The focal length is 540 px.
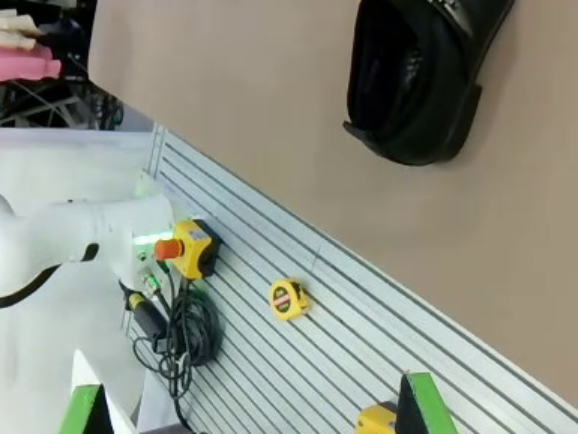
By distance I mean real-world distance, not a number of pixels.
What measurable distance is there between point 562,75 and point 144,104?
2.101ft

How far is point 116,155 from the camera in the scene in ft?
6.84

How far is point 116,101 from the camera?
3059mm

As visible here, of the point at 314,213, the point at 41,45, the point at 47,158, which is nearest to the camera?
the point at 314,213

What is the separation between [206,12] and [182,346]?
1.986 feet

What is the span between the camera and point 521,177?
1.286ft

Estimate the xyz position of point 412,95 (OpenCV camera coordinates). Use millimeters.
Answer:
(87, -85, 369)

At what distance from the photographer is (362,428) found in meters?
0.63

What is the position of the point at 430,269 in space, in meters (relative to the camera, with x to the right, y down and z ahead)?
(0.123, 0.045, 0.461)

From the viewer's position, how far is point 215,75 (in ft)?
2.25

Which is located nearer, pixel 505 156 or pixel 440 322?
pixel 505 156

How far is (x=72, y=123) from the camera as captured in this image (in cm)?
341.4

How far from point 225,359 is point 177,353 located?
0.11 metres

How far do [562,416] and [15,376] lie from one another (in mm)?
2080

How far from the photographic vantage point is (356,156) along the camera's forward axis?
0.52m

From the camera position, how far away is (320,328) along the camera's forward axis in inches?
30.05

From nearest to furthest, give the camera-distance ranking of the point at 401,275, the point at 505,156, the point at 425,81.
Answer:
the point at 425,81 < the point at 505,156 < the point at 401,275

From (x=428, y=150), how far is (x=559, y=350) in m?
0.18

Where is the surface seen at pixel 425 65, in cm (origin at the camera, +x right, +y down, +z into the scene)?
(9.5, -10.5, 36.0)

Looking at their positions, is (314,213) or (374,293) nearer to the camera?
(314,213)

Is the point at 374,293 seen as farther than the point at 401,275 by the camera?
Yes

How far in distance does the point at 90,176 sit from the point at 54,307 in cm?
54.6

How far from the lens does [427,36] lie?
35.3cm
